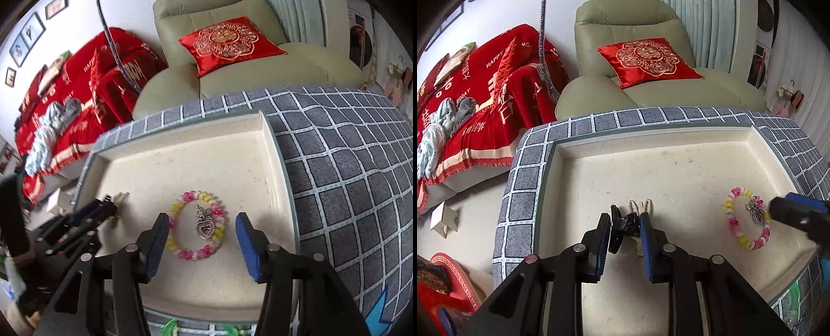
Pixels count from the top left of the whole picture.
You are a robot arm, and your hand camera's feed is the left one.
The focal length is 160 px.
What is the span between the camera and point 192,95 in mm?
479

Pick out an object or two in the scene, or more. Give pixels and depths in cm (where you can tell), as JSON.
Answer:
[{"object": "silver heart pendant", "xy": [204, 227], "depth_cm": 14.8}, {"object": "green bangle", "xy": [174, 329]}, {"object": "tray", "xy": [232, 160], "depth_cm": 18.9}, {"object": "grey checked cloth", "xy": [350, 181]}]

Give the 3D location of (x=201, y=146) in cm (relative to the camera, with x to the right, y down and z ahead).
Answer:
(-0.7, -2.9, 21.5)

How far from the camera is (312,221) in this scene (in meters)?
0.13

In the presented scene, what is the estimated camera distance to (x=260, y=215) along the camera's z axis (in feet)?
0.48

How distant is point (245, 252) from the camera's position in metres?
0.09

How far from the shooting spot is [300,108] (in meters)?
0.21

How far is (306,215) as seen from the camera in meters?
0.13

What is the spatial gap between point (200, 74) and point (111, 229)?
66.2 centimetres

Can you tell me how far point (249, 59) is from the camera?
21.19 inches

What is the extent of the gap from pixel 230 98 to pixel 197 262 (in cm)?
25.3

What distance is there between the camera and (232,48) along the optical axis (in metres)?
0.55

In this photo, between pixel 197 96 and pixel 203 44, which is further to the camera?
pixel 203 44

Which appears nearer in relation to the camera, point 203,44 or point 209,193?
point 209,193

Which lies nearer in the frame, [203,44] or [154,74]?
[203,44]

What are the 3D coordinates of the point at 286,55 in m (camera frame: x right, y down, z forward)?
(0.342, -0.477, 0.493)

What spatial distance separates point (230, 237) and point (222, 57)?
669mm

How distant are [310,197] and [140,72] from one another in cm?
107.4
